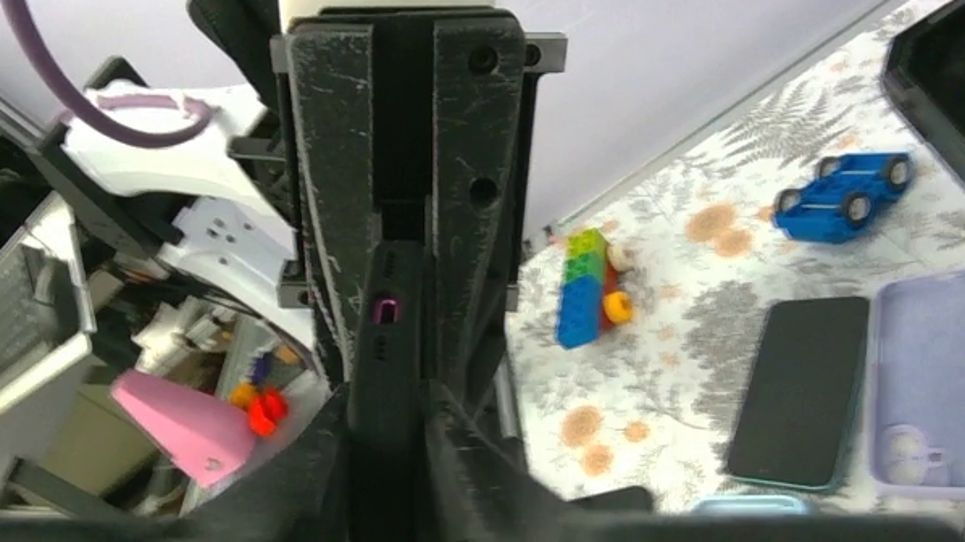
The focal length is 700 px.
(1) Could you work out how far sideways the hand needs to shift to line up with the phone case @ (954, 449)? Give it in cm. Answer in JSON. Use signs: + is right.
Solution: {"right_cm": 31.0}
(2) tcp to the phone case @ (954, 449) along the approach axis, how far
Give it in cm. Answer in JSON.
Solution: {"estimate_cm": 10.1}
